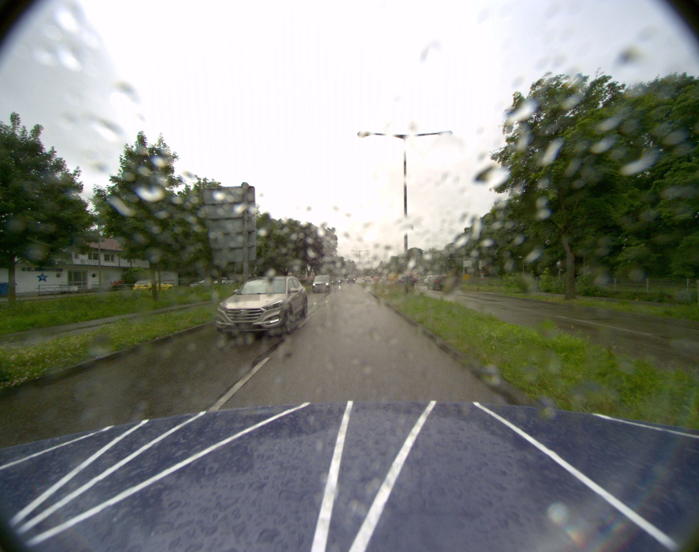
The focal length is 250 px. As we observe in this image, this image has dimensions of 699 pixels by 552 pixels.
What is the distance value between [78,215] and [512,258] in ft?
180

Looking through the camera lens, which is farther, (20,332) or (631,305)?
(631,305)

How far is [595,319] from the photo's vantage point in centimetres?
975

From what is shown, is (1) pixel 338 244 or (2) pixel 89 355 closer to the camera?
(2) pixel 89 355

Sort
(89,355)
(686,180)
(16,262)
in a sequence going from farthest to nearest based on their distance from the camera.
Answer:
(686,180) → (16,262) → (89,355)

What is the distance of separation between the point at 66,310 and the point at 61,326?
8.51 feet

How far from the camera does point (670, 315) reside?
29.5ft

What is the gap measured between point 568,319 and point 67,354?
1482 centimetres

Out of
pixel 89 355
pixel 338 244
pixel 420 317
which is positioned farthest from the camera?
pixel 338 244

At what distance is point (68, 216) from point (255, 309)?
1572cm

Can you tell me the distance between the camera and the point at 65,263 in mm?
14708

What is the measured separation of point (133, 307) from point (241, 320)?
983cm

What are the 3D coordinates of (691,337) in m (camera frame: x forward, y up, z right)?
(8.36, -2.00, 11.59)

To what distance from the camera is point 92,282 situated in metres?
28.8

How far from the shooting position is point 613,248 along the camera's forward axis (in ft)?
83.7

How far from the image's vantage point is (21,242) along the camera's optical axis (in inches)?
504

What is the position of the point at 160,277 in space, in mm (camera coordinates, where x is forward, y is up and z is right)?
(39515, 258, -30718)

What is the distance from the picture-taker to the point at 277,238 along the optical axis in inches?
1275

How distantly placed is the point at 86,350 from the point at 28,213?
1464cm

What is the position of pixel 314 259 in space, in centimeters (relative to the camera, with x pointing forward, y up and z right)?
(5524, 431, -818)

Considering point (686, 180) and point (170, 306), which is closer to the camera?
point (170, 306)

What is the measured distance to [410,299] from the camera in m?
12.7

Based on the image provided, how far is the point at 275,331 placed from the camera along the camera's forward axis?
6.22 metres
